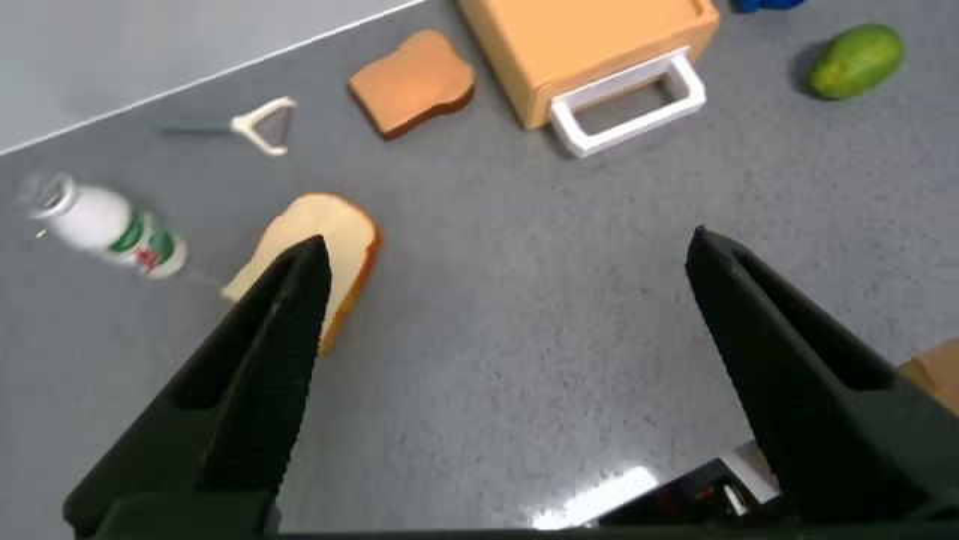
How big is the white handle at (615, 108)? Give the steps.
Actual size ≈ 15.2 cm
Endpoints: (557, 131), (698, 76)
Apparent size = sqrt((698 - 557)^2 + (131 - 76)^2) = 151 px
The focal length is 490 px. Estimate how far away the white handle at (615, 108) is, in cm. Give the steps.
Depth = focal length * actual size / apparent size = 490 * 15.2 / 151 = 49.3 cm
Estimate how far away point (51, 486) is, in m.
0.415
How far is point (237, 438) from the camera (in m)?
0.073
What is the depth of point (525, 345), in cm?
44.4
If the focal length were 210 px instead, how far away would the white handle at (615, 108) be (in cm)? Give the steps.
Depth = focal length * actual size / apparent size = 210 * 15.2 / 151 = 21.1 cm
